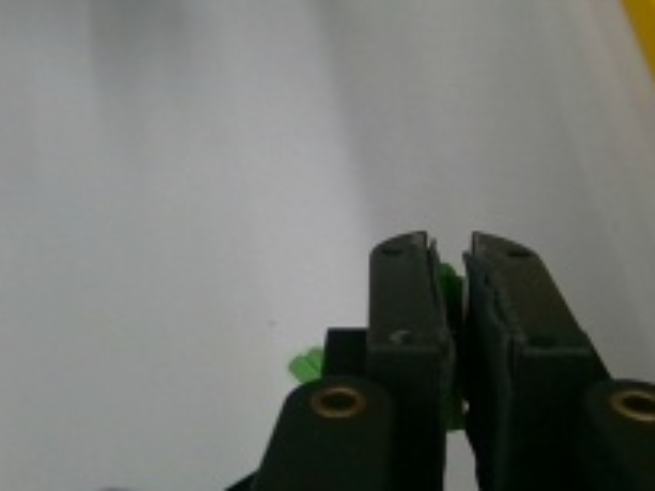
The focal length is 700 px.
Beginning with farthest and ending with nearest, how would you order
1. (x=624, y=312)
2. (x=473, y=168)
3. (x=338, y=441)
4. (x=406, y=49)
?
(x=406, y=49)
(x=473, y=168)
(x=624, y=312)
(x=338, y=441)

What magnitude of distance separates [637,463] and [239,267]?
0.665 feet

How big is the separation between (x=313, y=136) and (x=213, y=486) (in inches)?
5.09

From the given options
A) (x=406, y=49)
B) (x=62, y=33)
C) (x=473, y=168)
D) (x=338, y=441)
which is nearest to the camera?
(x=338, y=441)

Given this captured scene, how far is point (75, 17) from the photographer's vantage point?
0.987ft

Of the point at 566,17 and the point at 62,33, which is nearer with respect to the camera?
the point at 566,17

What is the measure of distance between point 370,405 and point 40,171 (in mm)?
240

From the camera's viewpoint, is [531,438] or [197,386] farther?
[197,386]

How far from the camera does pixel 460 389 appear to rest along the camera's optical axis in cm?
9.3

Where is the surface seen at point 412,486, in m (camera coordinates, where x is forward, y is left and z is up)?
(0.075, -0.009, -0.026)

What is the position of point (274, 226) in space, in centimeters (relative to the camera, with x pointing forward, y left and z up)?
(25.7, 1.9, 0.7)

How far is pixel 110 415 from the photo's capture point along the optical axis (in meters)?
0.240

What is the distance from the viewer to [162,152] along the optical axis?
0.273 metres

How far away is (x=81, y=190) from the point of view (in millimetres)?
271

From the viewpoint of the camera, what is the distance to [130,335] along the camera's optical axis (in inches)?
9.80

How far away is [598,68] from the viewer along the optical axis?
0.864ft

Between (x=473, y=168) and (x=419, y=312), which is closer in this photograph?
(x=419, y=312)

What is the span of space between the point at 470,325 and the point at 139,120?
8.49 inches

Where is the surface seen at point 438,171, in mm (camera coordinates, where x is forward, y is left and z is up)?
(256, -42, 27)

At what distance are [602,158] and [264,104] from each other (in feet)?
0.427

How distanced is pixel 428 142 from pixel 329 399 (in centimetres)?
20.2

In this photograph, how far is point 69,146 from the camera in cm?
27.9

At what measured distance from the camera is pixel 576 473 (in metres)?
0.071
